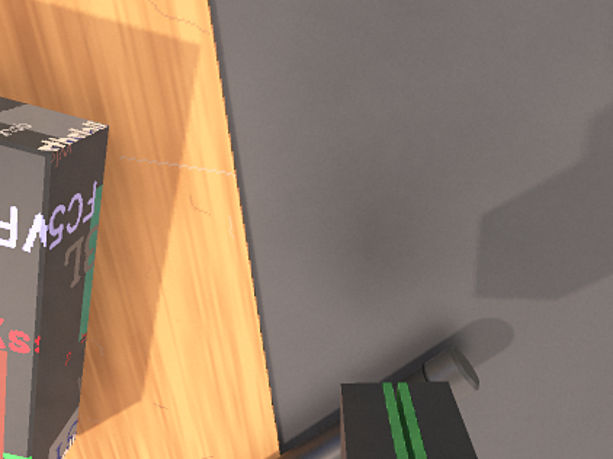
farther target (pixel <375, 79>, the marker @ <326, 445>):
the marker @ <326, 445>
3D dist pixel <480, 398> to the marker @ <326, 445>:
5 cm
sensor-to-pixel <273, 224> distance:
13 cm
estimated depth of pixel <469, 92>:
12 cm
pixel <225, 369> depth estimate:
15 cm
